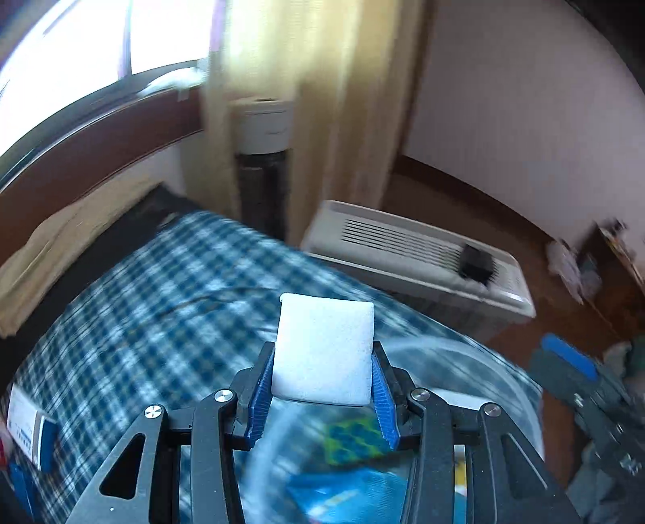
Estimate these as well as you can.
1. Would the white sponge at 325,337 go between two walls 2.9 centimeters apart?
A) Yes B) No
B) No
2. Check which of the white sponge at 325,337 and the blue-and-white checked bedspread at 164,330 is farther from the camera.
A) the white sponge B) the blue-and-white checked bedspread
B) the blue-and-white checked bedspread
